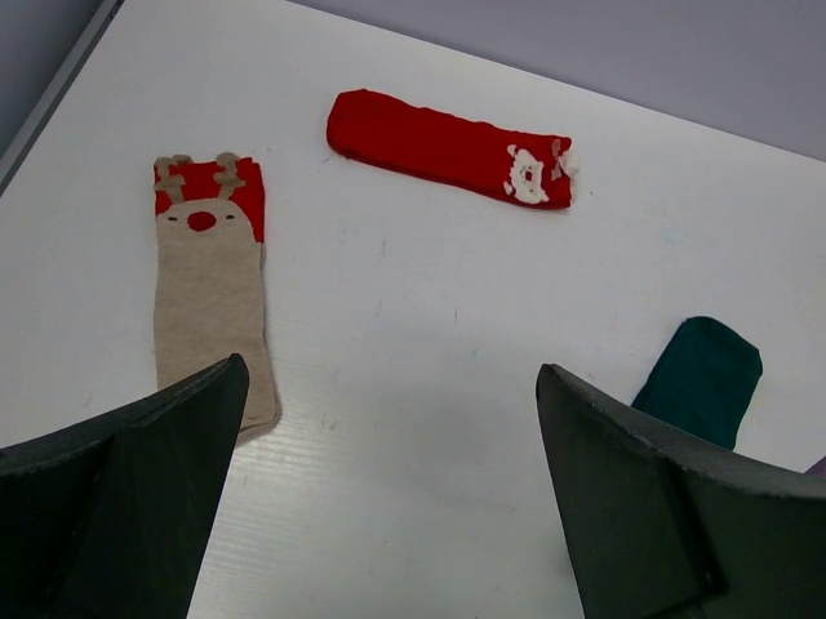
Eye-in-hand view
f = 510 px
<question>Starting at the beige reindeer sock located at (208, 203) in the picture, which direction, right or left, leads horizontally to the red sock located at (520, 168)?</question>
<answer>Right.</answer>
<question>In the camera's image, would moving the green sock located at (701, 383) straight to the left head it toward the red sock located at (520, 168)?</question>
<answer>Yes.</answer>
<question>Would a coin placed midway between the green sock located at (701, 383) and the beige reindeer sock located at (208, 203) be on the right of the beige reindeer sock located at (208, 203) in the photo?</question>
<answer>Yes.</answer>
